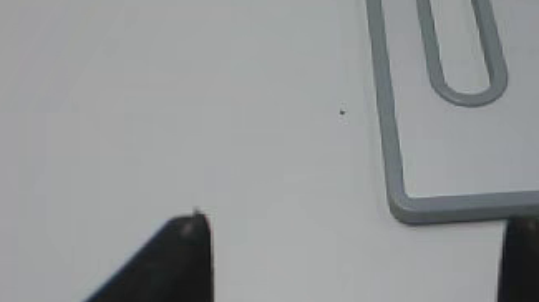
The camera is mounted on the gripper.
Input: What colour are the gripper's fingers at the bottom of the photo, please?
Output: Black.
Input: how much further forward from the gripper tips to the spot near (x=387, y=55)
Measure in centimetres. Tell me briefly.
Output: Roughly 30.2 cm.
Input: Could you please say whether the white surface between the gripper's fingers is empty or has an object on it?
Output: The white surface directly between the fingers is empty.
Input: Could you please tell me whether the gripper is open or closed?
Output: It is open.
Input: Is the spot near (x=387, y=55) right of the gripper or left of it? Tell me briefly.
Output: Going by the photo, right.
